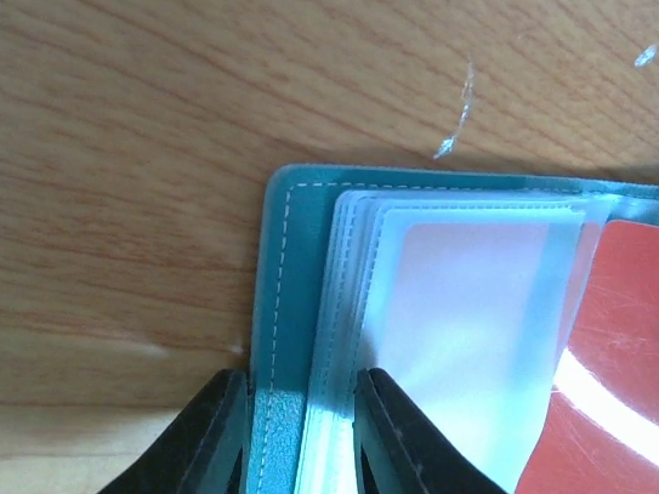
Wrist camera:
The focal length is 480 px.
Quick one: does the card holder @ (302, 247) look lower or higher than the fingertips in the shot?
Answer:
Higher.
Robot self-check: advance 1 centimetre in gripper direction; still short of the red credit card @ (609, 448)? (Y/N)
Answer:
Y.
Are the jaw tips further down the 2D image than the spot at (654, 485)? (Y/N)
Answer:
N.
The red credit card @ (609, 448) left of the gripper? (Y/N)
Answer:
N.
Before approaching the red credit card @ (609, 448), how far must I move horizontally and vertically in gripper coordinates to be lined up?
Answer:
0.088 metres to the right, 0.041 metres down.
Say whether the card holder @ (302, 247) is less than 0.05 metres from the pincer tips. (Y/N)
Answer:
Y.
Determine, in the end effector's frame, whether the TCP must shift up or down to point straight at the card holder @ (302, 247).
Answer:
Up.
